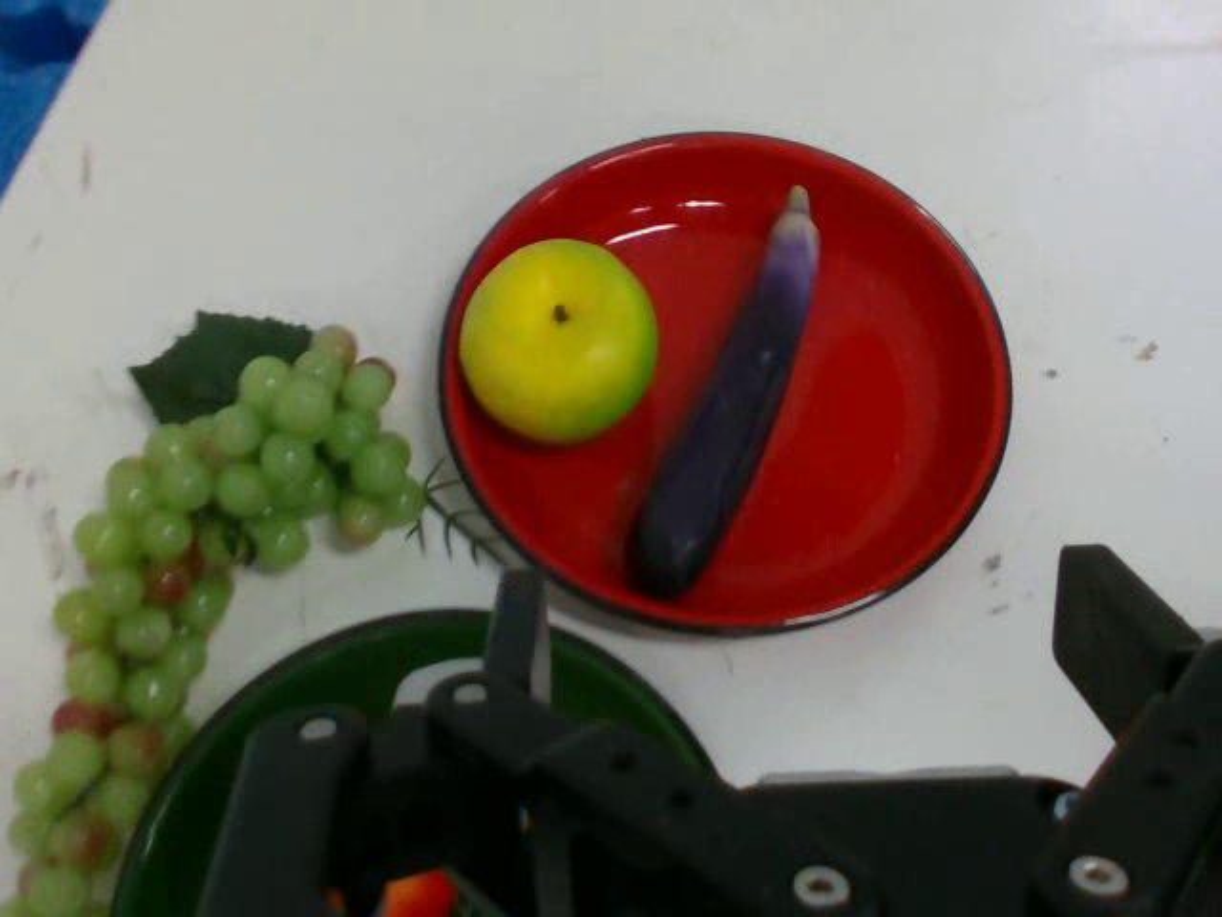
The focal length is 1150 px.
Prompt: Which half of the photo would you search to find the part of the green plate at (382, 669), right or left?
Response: left

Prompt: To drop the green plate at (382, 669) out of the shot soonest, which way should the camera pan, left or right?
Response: right

